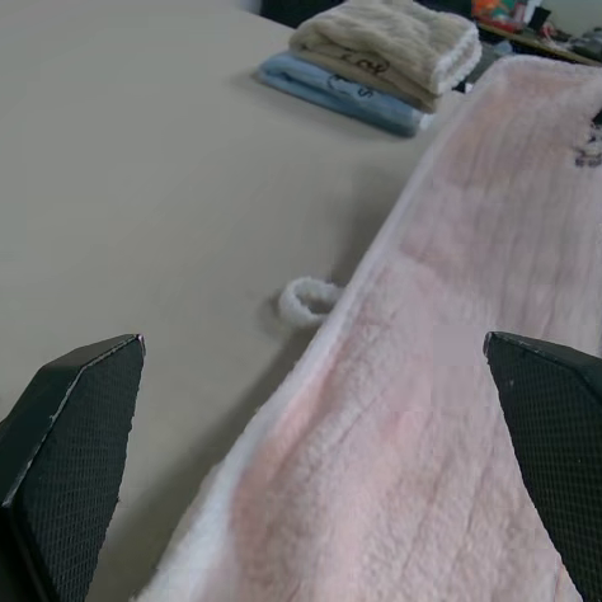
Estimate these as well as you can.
how big is the towel near (286, 73) lengthwise
[mm] Roughly is fine. 166 mm
If I'm looking through this camera, how far away is the towel near (286, 73), in mm? Roughly is fine. 486 mm
